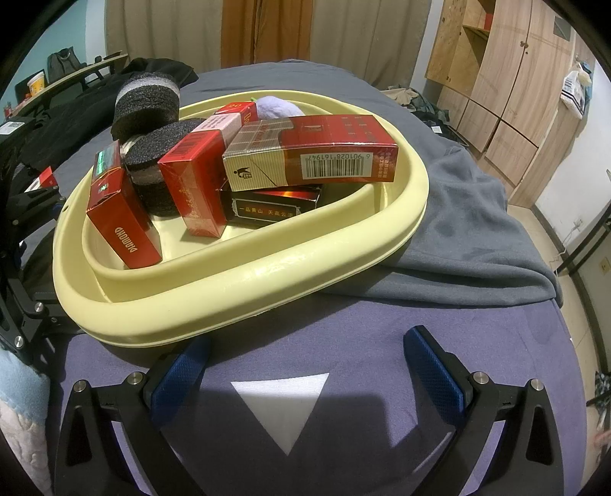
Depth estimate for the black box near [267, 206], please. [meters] 0.140 m
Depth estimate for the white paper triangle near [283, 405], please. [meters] 0.106 m
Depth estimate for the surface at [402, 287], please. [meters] 0.142 m
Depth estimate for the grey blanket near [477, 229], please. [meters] 0.165 m
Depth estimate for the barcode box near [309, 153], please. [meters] 0.118 m
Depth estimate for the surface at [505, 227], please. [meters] 0.162 m
